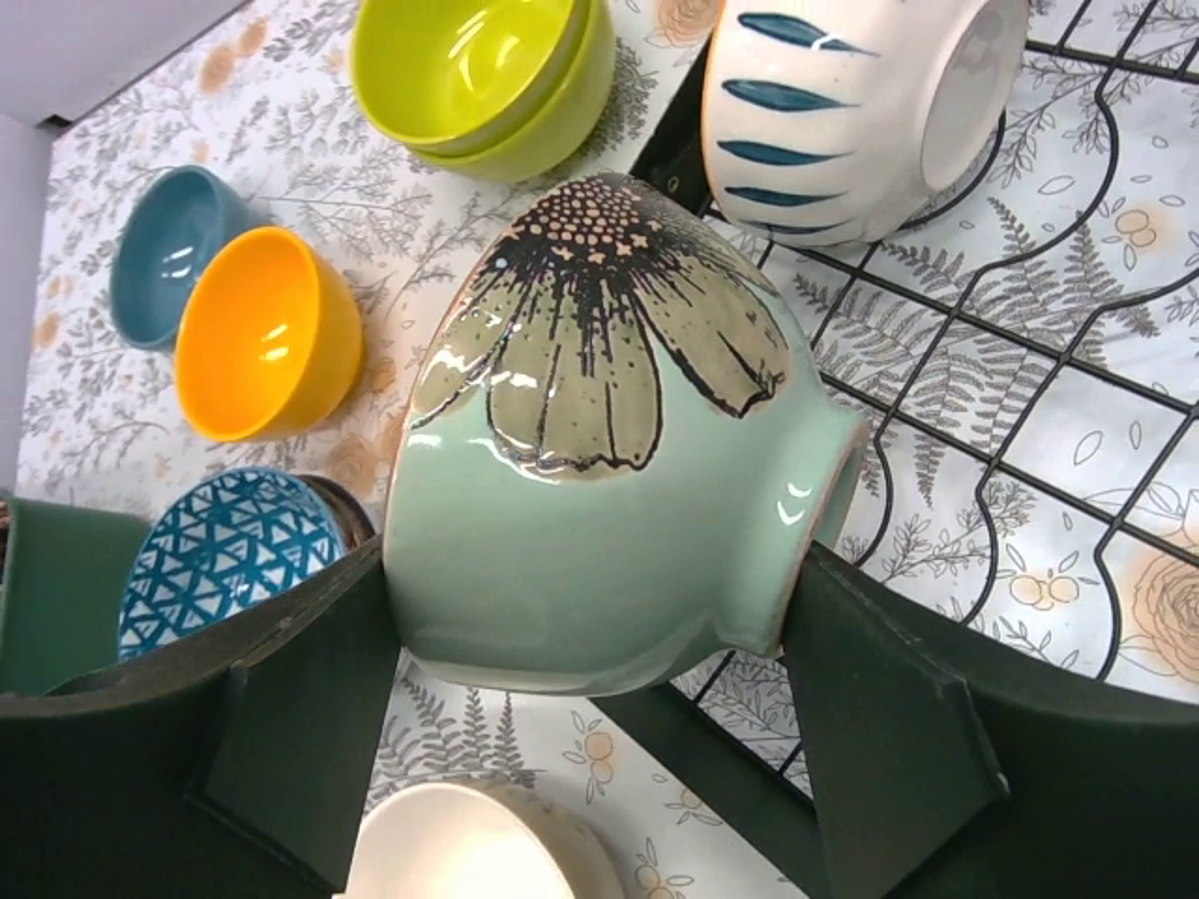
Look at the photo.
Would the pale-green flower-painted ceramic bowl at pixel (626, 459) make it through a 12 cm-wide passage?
yes
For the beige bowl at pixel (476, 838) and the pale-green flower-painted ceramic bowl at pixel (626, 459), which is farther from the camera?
the beige bowl
